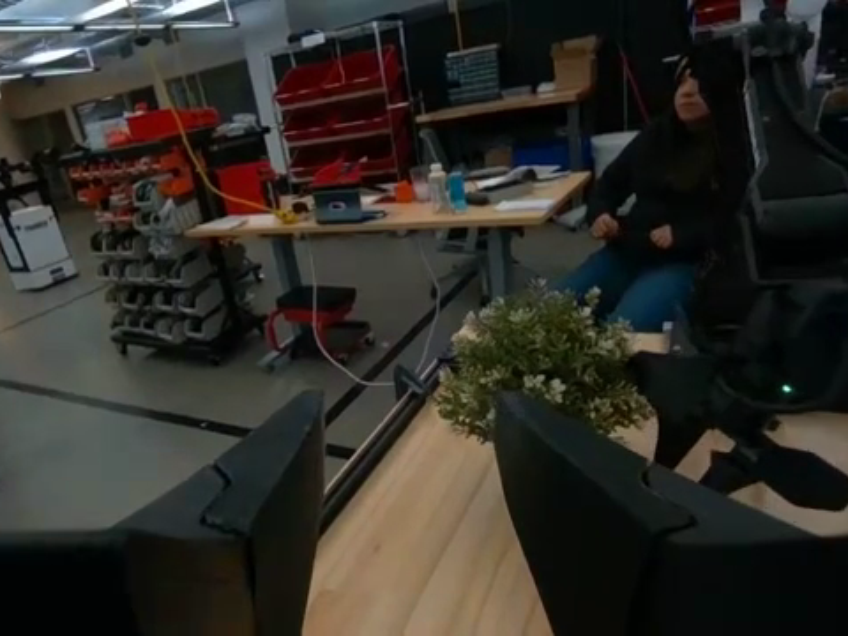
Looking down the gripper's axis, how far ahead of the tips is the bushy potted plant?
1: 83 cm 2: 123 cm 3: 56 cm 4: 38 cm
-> 4
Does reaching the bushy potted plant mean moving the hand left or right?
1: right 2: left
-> 1
